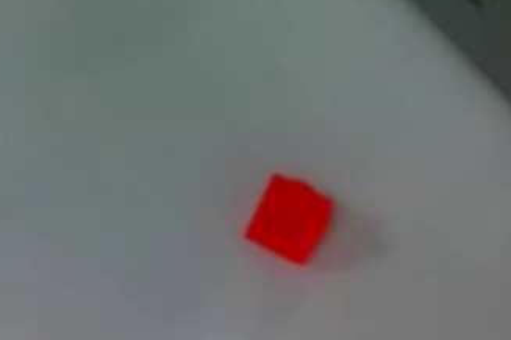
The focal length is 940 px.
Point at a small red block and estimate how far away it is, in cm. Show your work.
Position in the image: (293, 216)
Opposite edges: (275, 251), (308, 184)
Size in pixels = sqrt((308 - 275)**2 + (251 - 184)**2) = 75 px
Physical size ~ 1.8 cm
Depth = focal length * physical size / size in pixels = 940 * 1.8 / 75 = 22.6 cm
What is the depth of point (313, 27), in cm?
24.7
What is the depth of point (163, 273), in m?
0.233
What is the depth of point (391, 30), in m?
0.246
